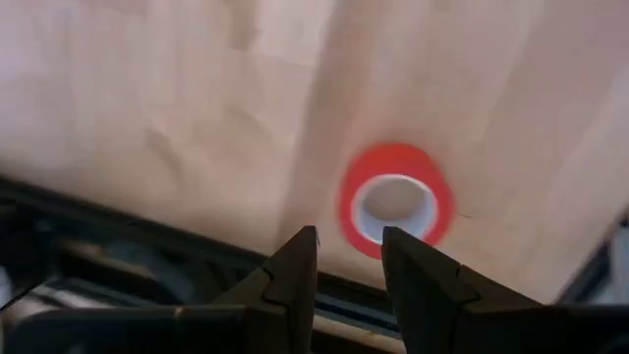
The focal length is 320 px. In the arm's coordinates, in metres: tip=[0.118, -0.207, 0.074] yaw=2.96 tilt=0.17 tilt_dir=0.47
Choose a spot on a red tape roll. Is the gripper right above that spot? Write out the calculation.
Red tape roll: pixel (395, 201)
Spot straight below the gripper: (354, 153)
Gap right in the image: about 0.024 m
Gap up in the image: about -0.027 m
Image right, in the arm's axes = (cos(yaw), sin(yaw)) = (cos(2.96), sin(2.96)) = (-0.984, 0.181)
Image up, in the arm's axes = (-sin(yaw), cos(yaw)) = (-0.181, -0.984)
Move = gap right * image right + gap up * image up = 0.024 * (-0.984, 0.181) + (-0.027) * (-0.181, -0.984) = (-0.019, 0.031) m
New position = tip + move = (0.118, -0.207) + (-0.019, 0.031) = (0.099, -0.176) m
Length of the move = sqrt((-0.019)^2 + 0.031^2) = 0.036 m
Lined up (within 0.02 m)? 0.036 >= 0.02, so no
